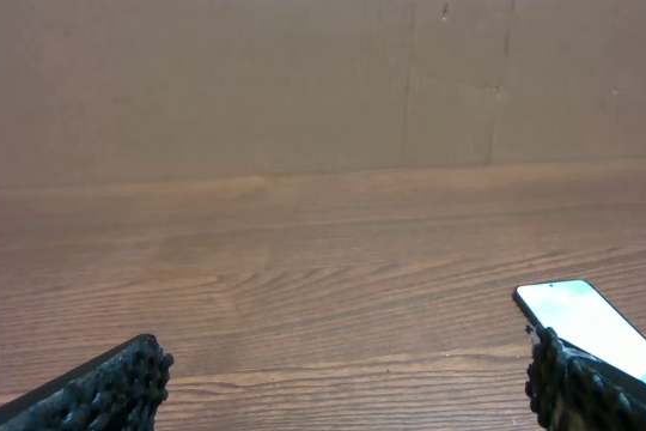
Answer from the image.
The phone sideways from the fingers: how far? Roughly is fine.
7 in right.
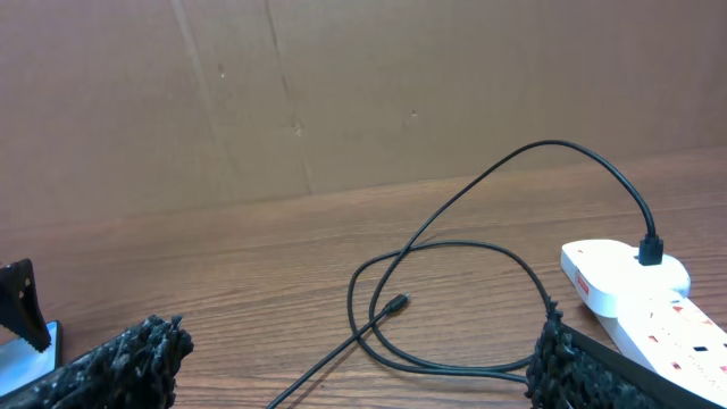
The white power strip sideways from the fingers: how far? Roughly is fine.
8 in right.
